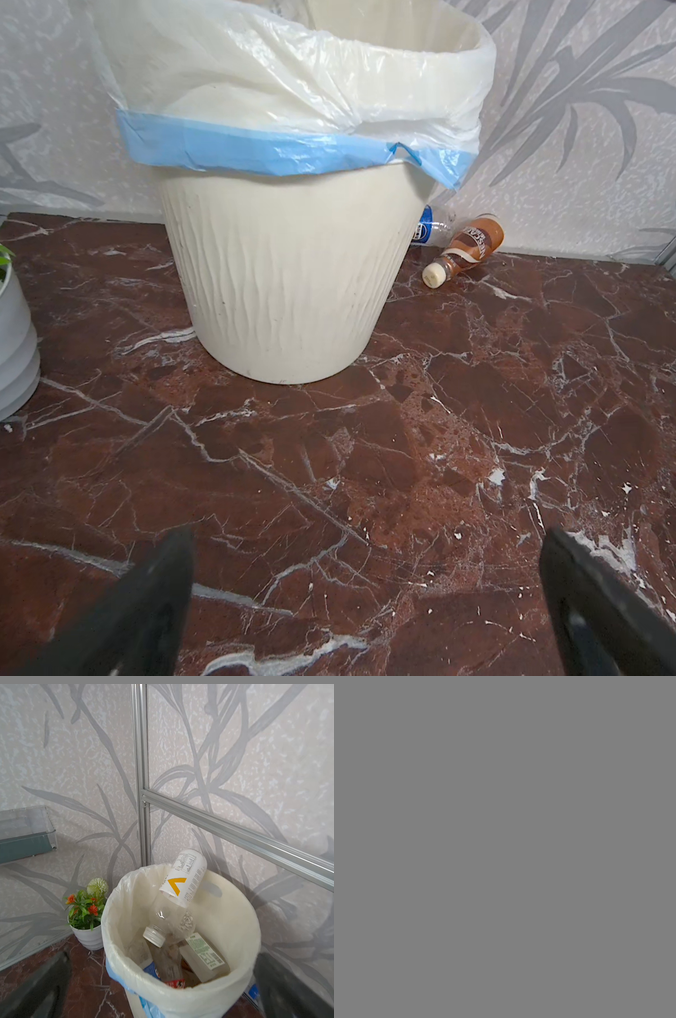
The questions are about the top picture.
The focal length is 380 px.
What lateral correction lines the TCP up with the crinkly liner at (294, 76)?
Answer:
About 3.2 cm to the left, I think.
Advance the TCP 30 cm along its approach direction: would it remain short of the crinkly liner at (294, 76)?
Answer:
No.
